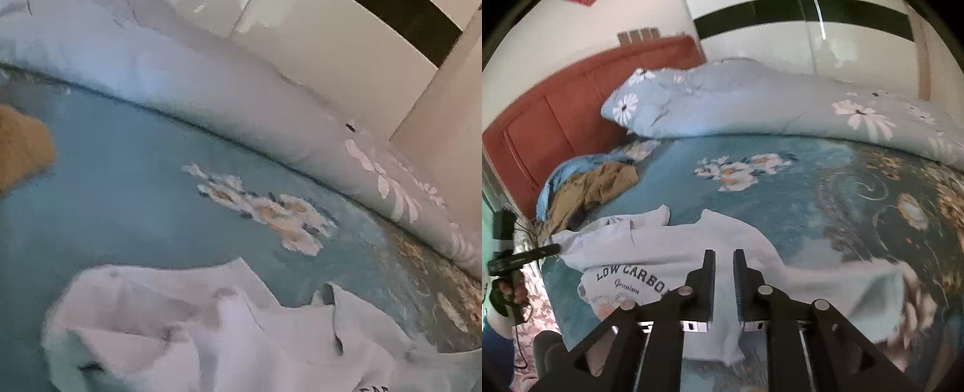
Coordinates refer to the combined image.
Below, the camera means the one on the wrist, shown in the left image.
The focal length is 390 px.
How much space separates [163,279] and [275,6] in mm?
1787

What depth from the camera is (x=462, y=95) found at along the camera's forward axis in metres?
2.875

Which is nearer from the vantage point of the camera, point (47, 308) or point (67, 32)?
point (47, 308)

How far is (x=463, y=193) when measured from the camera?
2.820 metres

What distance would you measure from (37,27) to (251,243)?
1.512 ft

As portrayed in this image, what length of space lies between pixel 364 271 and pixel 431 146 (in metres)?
3.015

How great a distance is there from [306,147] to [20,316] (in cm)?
55.2

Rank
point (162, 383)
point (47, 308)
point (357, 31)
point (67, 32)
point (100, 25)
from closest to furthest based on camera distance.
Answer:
point (162, 383), point (47, 308), point (67, 32), point (100, 25), point (357, 31)

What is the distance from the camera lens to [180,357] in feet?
0.517

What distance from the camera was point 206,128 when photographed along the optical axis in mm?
605

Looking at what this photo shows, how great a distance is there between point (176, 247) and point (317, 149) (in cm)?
41.3

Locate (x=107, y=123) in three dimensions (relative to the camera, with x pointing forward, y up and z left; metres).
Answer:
(0.464, 0.097, 0.161)

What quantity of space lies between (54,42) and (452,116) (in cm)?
323.9

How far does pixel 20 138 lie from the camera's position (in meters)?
0.285

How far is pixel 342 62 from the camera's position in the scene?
1894mm

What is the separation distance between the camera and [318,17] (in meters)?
1.767

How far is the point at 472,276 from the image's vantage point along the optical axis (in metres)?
0.855

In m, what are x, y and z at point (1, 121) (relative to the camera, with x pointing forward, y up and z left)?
(0.272, 0.073, 0.188)

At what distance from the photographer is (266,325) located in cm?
26.7

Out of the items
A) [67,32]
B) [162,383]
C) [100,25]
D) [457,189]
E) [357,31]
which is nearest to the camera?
[162,383]

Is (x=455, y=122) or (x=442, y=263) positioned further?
(x=455, y=122)

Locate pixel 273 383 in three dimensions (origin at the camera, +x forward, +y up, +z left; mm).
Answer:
(193, -100, -21)

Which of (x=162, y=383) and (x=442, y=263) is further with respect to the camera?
(x=442, y=263)
